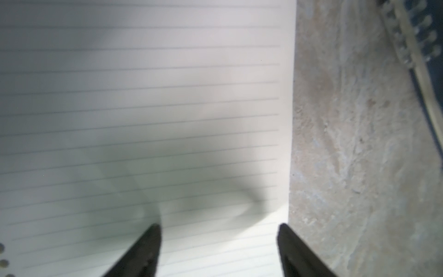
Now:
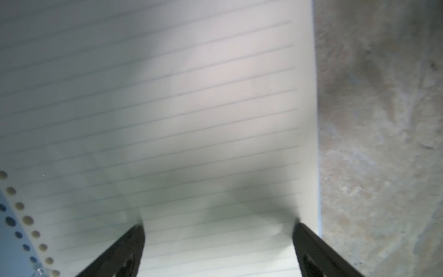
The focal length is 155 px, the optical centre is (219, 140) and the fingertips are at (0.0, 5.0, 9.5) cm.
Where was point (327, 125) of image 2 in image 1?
[297, 172]
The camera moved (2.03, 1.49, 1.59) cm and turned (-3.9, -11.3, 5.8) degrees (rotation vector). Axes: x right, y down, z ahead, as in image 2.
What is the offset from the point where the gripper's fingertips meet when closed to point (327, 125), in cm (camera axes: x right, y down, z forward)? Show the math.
In image 1: (297, 172)
Lens distortion: small, but non-square pixels can throw off triangulation
Depth ≈ 8.3 cm
Right of the camera = (x − centre x) × depth / focal length = (327 − 219) × 8.3 / 155 = 5.8 cm
Down from the camera = (y − centre y) × depth / focal length = (125 − 140) × 8.3 / 155 = -0.8 cm
Offset = (right, down, depth) − fingertips = (5.8, -0.8, 8.3) − (0.0, 5.0, 9.5) = (5.8, -5.8, -1.2) cm
Between the fingers? no
